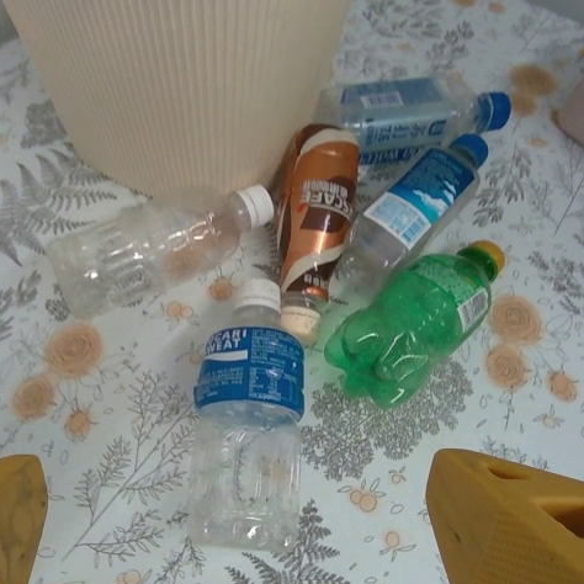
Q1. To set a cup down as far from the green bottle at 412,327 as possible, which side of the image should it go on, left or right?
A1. left

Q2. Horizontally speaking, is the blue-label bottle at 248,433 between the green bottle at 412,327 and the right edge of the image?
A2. no

